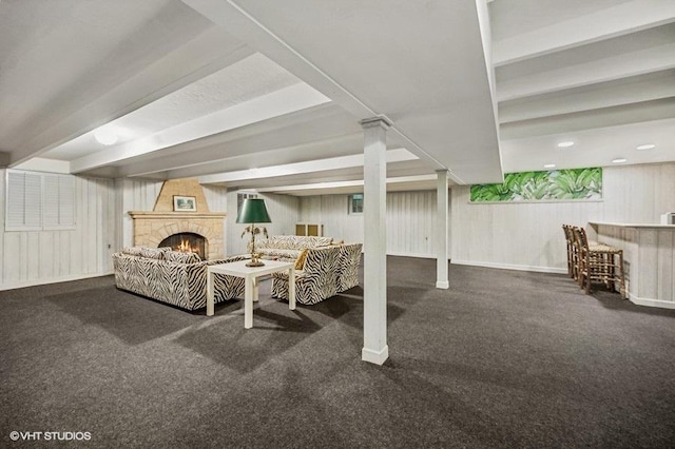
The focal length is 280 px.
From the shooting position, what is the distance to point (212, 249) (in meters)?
7.70

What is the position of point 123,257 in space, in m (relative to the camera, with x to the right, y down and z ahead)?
(-3.46, 0.54, 4.52)

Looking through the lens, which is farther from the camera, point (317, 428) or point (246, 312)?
point (246, 312)

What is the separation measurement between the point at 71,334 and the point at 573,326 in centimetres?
548

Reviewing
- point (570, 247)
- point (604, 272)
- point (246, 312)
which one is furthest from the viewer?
point (570, 247)

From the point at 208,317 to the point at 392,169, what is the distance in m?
3.87

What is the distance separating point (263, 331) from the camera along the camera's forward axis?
9.82 ft

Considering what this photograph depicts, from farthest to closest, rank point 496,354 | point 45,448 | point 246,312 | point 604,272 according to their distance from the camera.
point 604,272
point 246,312
point 496,354
point 45,448

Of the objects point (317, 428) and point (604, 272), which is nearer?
point (317, 428)

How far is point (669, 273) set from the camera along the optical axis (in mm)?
3729

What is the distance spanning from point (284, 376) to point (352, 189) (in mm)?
7053

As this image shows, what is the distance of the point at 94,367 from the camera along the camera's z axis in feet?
7.48

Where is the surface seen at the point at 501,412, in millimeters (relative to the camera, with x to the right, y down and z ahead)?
(1043, 1198, 1775)

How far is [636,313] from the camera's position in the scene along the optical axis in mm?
3564

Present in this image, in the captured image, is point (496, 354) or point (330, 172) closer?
point (496, 354)

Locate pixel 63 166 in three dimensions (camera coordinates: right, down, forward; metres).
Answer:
(-5.36, -1.15, 5.46)

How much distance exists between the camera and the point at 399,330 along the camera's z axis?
10.0 feet

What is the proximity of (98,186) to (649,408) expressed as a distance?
8590 millimetres

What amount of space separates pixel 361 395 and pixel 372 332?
0.54 meters

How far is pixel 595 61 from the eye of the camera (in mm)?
2070

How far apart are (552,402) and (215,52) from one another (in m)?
3.12

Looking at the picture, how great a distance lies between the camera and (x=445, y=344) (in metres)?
2.73

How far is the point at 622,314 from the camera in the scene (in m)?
3.54
